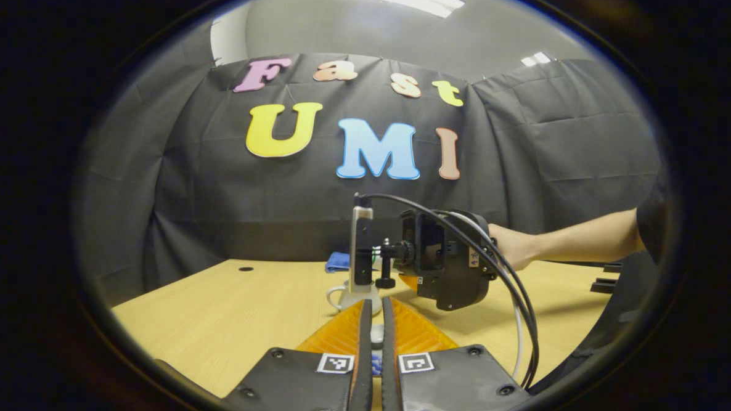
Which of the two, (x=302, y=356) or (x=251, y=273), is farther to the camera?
(x=251, y=273)

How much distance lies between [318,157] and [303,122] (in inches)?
8.41

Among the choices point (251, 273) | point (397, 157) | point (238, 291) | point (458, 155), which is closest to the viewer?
point (238, 291)

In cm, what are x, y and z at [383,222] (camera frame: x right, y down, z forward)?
(7.5, 8.1, 83.4)

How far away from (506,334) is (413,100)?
3.968ft

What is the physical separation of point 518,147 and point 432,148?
527 mm

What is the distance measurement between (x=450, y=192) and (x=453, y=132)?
1.376 feet

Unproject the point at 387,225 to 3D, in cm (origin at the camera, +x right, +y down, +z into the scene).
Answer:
(9.4, 9.6, 83.7)

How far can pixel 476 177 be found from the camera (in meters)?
0.969

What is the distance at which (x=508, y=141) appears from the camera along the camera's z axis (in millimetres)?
880

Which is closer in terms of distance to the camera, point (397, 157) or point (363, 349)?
point (363, 349)

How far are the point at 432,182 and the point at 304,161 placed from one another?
60.4cm

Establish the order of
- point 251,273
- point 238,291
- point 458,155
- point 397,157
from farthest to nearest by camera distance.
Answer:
point 458,155 → point 397,157 → point 251,273 → point 238,291

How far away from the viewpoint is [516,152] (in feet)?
2.724

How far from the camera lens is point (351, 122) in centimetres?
85.0

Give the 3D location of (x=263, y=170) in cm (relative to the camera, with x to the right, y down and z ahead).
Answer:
(-42.8, -17.1, 73.6)

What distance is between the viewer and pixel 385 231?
2.733 feet

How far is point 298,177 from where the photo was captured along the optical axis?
2.521 ft

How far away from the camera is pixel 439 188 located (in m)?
0.921

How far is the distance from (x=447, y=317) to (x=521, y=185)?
929mm

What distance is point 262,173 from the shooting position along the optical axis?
2.408ft

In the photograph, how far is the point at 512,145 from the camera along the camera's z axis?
85.5 centimetres

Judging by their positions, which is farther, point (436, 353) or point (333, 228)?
point (333, 228)
